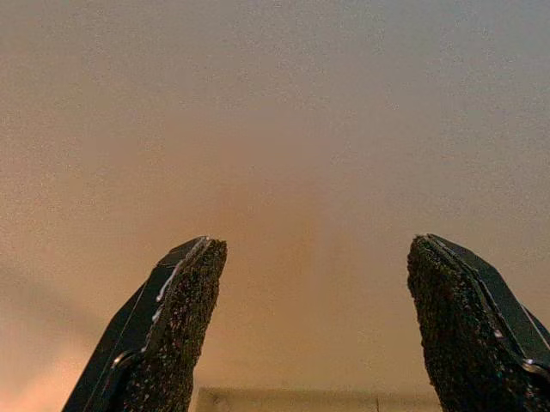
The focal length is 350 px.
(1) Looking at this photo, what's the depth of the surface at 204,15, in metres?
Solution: Around 0.14 m.
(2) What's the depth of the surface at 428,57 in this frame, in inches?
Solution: Around 6 in.
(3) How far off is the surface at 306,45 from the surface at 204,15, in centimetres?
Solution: Around 4 cm.
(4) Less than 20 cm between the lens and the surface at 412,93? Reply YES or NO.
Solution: YES.
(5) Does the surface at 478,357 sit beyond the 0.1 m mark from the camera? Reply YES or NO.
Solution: NO.
